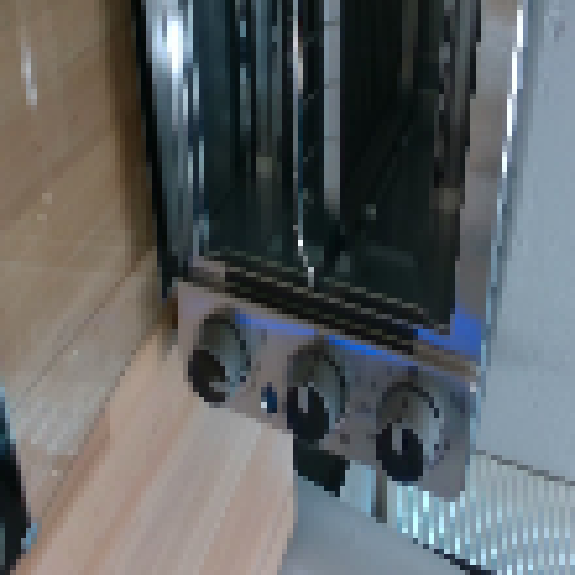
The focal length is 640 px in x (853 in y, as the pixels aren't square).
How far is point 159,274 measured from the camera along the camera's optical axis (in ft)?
1.29

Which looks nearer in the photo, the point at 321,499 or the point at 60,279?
the point at 60,279

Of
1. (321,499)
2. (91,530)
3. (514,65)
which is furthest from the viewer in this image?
(321,499)

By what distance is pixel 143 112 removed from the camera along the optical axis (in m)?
0.38

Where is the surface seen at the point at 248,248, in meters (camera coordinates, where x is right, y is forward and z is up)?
(-0.026, 0.420, 0.019)

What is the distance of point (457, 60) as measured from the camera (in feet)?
1.35

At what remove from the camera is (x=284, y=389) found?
41.6 centimetres

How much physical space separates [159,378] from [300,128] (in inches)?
7.22

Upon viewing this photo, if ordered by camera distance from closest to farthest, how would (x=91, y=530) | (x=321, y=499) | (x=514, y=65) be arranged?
(x=514, y=65)
(x=91, y=530)
(x=321, y=499)

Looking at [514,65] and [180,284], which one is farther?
[180,284]

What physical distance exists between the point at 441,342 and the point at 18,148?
23.3cm

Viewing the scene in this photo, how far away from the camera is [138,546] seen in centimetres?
47.7

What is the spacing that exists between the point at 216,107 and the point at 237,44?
0.04m

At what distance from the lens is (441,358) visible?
0.37 meters

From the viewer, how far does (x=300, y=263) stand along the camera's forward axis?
0.41m

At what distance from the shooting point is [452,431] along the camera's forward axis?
0.38 meters

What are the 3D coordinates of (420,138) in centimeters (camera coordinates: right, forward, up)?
(10.5, 51.3, 8.8)

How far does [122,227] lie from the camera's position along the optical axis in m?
0.39

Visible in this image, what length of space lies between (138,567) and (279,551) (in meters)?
0.35

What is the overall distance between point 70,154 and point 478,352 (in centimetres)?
23.2

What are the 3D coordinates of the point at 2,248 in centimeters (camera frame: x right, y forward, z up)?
(-13.4, 30.2, 1.4)

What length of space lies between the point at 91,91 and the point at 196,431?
257mm
